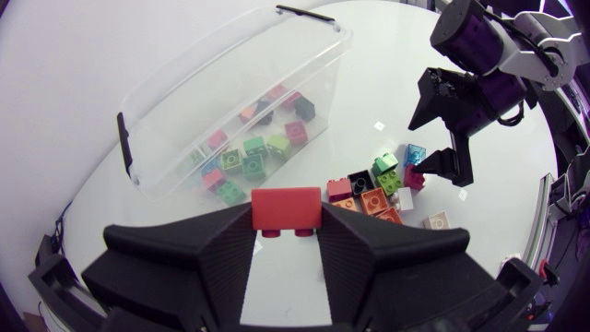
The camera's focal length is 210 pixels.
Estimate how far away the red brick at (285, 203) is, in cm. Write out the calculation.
Real span: about 2.0 cm
Endpoints: (285, 188), (286, 230)
Span in pixels = sqrt((286 - 285)^2 + (230 - 188)^2) = 42 px
Depth = focal length * real span / span in pixels = 210 * 2.0 / 42 = 10.0 cm
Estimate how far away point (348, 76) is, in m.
0.412
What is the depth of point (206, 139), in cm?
15.8
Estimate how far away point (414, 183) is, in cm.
26.0
